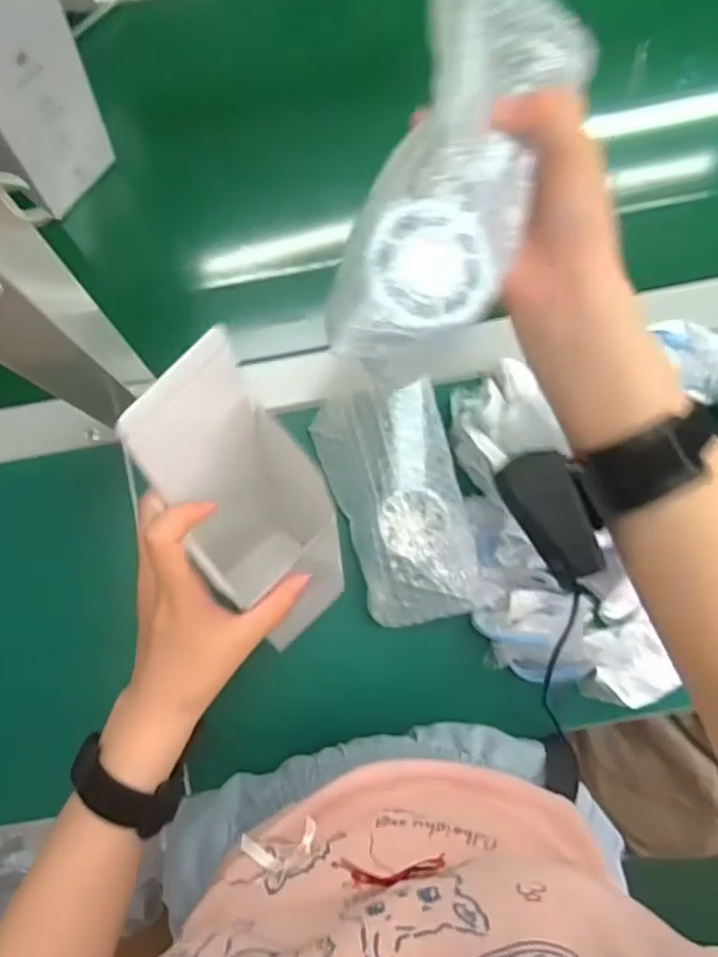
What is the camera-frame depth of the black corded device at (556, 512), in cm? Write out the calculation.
Edges: (520, 454), (595, 575)
Physical size across the line of sight: about 7.4 cm
Size in pixels = sqrt((595 - 520)^2 + (575 - 454)^2) = 142 px
Focal length: about 640 px
Distance from the camera = focal length * physical size / size in pixels = 640 * 7.4 / 142 = 33.4 cm
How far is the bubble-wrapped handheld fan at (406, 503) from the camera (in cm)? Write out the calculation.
Edges: (366, 394), (431, 622)
Physical size across the line of sight: about 17.7 cm
Size in pixels = sqrt((431 - 366)^2 + (622 - 394)^2) = 237 px
Distance from the camera = focal length * physical size / size in pixels = 640 * 17.7 / 237 = 47.8 cm
